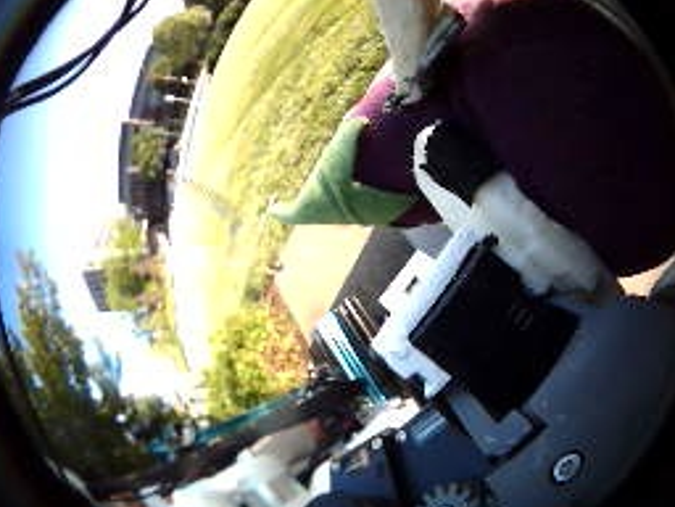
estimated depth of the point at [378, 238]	3.9 ft.
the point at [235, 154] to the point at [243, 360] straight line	10.2 ft.
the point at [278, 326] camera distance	6.9 ft.
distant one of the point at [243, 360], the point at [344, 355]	The point at [243, 360].
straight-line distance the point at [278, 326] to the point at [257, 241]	3.4 ft.
